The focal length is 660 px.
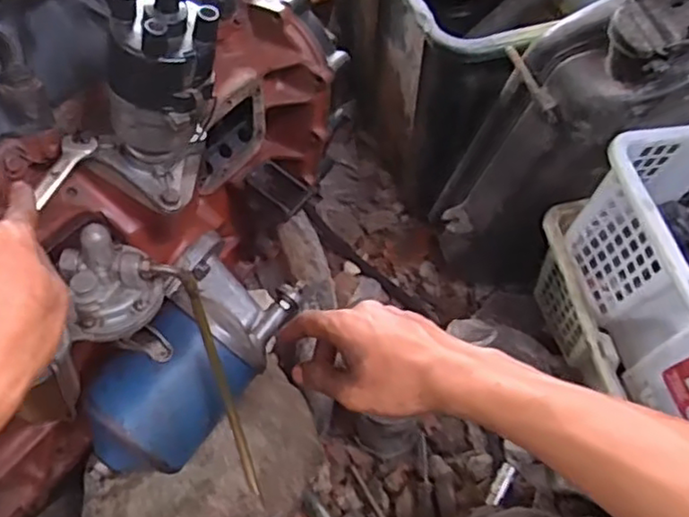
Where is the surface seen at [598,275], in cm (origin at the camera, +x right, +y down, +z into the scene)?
(25.0, 1.4, 70.6)

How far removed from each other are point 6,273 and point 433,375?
0.835 feet

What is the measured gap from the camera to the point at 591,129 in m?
0.628

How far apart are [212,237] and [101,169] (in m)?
0.131

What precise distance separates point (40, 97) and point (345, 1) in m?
0.723

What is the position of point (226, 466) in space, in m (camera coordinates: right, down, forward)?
(-0.110, 0.185, 0.593)

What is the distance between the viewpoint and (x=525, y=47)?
66.9 centimetres

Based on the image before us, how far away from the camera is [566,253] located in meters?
0.707

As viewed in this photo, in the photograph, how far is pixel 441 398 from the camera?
41.6 centimetres

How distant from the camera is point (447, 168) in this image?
0.887 metres

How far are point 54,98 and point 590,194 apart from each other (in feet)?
1.684

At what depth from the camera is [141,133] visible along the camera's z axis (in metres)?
0.451

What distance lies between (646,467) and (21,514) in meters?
0.521

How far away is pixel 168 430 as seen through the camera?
529 mm

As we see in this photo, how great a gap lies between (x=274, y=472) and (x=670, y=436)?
368mm

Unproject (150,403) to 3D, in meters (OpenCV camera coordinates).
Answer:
(-0.160, 0.117, 0.525)

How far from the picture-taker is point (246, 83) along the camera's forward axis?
61.0cm

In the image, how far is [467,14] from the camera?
3.527ft
